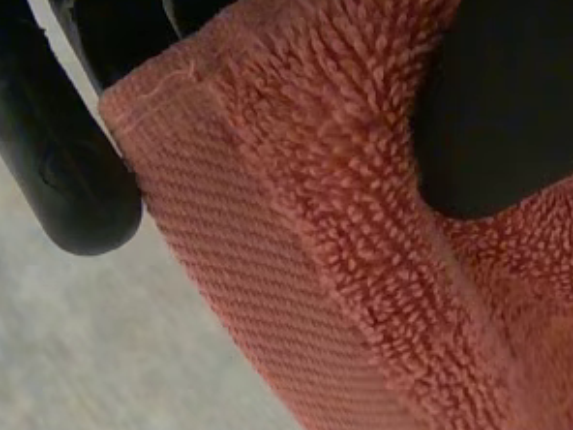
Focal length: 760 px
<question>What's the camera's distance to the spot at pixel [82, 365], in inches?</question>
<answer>I'd say 27.0 inches.</answer>
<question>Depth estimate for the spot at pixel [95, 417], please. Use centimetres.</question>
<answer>I'd say 68.5 centimetres.</answer>
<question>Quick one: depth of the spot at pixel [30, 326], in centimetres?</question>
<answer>Its depth is about 68.2 centimetres.</answer>
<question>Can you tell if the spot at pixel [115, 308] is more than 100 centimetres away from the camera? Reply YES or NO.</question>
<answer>NO</answer>
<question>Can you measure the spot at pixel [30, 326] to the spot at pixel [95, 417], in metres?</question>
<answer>approx 0.102 metres</answer>
